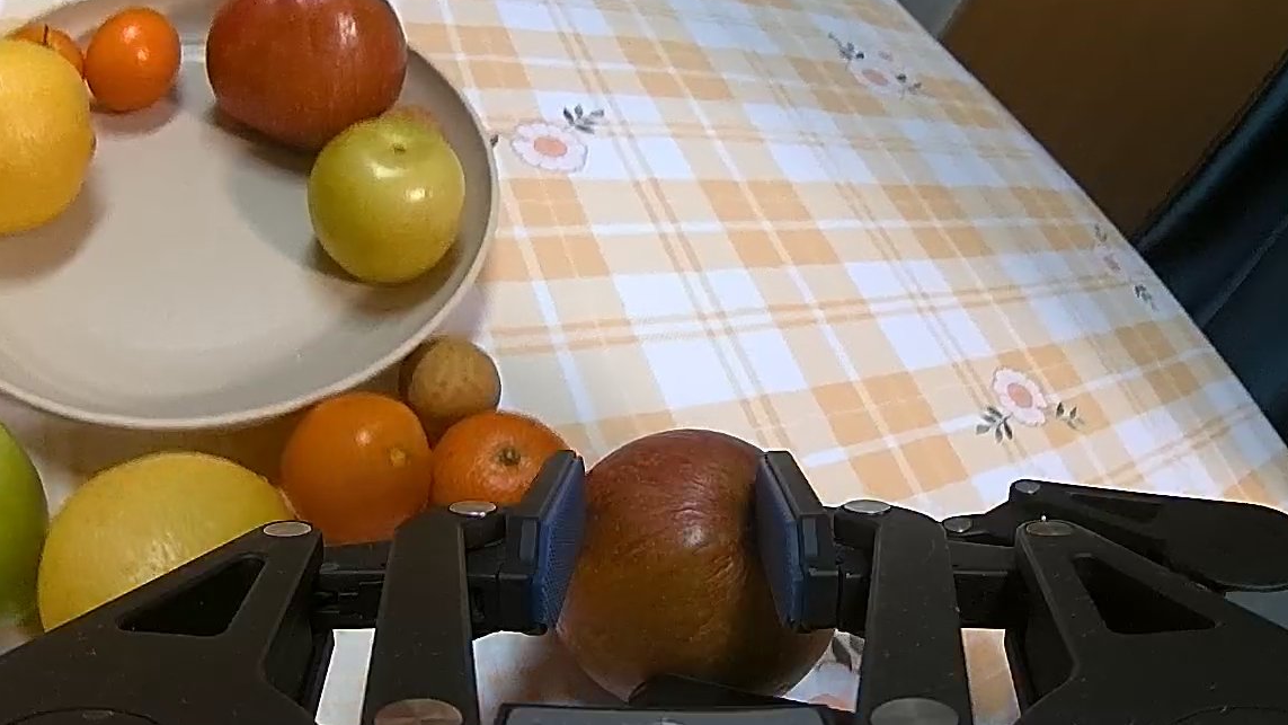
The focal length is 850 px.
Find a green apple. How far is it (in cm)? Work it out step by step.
Location: (388, 199)
Opposite edges: (362, 121), (415, 279)
Size in pixels = √((415 − 362)² + (279 − 121)²) = 167 px
Physical size ≈ 4.8 cm
Distance from the camera = focal length × physical size ÷ size in pixels = 850 × 4.8 ÷ 167 = 24.4 cm
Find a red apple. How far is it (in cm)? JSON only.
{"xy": [307, 52], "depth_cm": 24.0}
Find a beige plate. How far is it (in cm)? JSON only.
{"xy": [166, 300], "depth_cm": 21.2}
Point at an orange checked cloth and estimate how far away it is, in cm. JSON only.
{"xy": [797, 187], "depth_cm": 36.9}
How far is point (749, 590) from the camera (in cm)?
14.2
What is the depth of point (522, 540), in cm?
10.9
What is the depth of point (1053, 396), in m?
0.338
